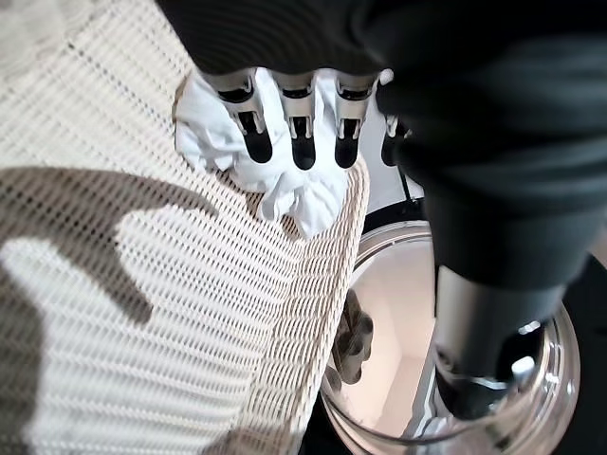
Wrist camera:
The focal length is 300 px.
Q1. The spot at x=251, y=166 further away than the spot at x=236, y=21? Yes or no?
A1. Yes.

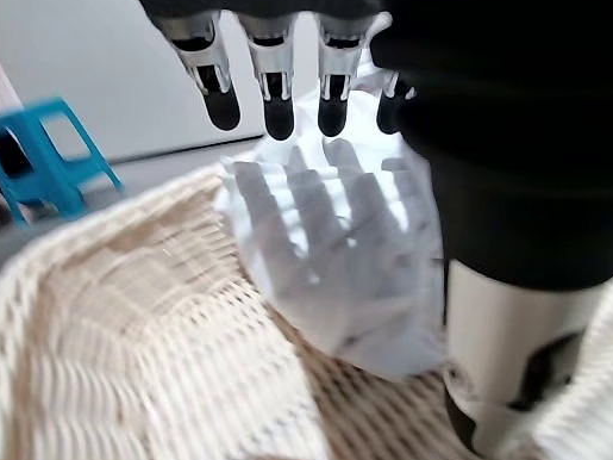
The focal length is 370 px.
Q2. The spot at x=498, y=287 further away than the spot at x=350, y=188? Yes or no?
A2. No.

